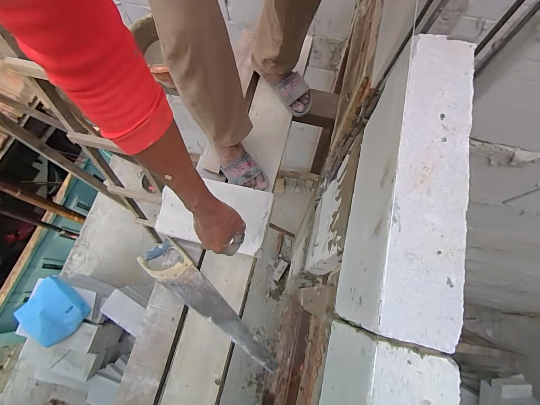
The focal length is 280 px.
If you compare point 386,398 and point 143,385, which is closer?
point 386,398

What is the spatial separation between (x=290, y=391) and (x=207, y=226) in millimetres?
510

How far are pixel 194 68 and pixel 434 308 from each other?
1.704 feet

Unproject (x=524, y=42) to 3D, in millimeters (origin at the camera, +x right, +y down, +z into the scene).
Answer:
(317, -200, 345)

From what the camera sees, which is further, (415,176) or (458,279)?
(415,176)

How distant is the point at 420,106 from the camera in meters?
0.307

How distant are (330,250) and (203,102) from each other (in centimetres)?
42.8

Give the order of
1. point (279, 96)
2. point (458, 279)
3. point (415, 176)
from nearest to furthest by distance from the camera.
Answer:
point (458, 279) < point (415, 176) < point (279, 96)

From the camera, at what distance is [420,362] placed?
237 millimetres

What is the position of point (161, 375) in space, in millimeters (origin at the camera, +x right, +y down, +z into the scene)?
(-325, 516, 827)

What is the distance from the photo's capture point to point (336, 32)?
133.7 centimetres

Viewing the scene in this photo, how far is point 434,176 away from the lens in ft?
0.927

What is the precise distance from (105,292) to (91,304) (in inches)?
5.00

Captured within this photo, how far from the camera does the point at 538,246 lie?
934mm

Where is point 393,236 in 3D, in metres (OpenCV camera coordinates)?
(0.118, 0.033, 0.265)

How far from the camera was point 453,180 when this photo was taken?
0.281m

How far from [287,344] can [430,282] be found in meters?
2.200

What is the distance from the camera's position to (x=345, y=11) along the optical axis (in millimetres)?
1230

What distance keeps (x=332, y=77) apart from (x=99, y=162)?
1501mm

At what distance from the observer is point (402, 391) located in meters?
0.231

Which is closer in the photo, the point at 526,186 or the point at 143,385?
the point at 526,186

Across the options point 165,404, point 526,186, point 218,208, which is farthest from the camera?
point 165,404

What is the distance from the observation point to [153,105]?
1.103 ft
